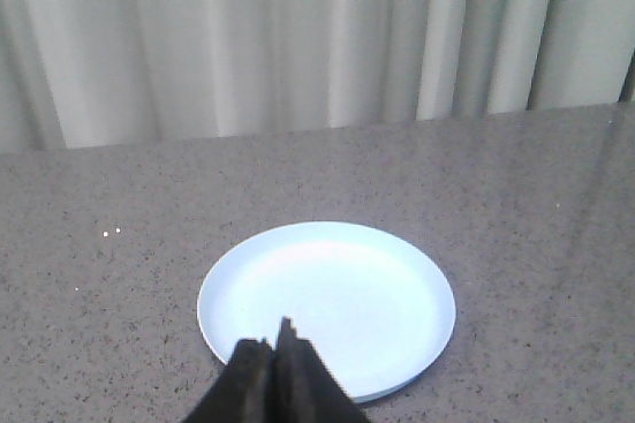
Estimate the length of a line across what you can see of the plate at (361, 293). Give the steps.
Actual span ≈ 18.4 cm
Edges: (211, 269), (448, 339)
Span in pixels = sqrt((448 - 211)^2 + (339 - 269)^2) = 247 px
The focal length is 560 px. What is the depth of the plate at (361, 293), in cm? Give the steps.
Distance from the camera = focal length * actual span / span in pixels = 560 * 18.4 / 247 = 41.7 cm
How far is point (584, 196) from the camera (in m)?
0.524
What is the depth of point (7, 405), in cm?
37.6
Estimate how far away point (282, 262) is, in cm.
47.1
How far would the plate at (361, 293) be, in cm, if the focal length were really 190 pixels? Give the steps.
Distance from the camera = focal length * actual span / span in pixels = 190 * 18.4 / 247 = 14.2 cm
